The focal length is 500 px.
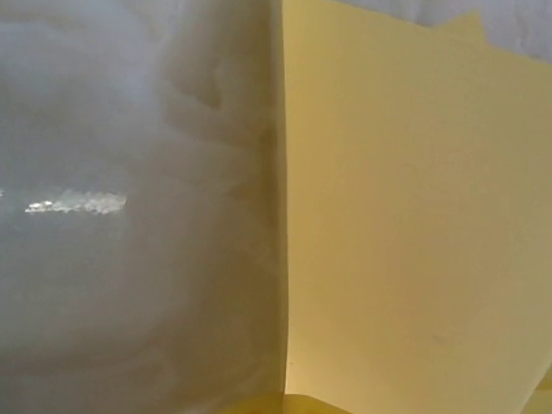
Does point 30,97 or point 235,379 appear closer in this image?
point 30,97

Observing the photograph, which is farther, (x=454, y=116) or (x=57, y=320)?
(x=454, y=116)

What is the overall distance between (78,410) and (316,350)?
0.165ft

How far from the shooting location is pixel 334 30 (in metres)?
0.10

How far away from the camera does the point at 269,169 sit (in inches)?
4.23

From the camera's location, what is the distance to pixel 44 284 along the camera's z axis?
7.8 cm

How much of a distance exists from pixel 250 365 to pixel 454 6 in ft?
0.40

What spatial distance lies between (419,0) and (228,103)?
73mm

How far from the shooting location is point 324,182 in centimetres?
10.6

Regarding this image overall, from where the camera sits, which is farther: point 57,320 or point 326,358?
point 326,358

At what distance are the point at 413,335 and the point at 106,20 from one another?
8.7cm

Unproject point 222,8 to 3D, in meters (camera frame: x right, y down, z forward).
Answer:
(-0.010, -0.037, 0.096)

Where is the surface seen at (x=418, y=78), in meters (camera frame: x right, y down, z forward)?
(0.029, -0.026, 0.102)

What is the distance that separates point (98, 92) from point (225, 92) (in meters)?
0.03

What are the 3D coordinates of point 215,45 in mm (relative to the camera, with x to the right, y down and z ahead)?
(-11, -30, 95)

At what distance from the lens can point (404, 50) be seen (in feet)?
0.33

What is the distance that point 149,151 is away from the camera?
0.09m

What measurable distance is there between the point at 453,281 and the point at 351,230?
25 mm

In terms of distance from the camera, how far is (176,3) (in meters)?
0.09

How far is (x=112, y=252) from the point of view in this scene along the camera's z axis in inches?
3.35

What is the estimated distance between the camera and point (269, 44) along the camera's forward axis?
0.10 meters
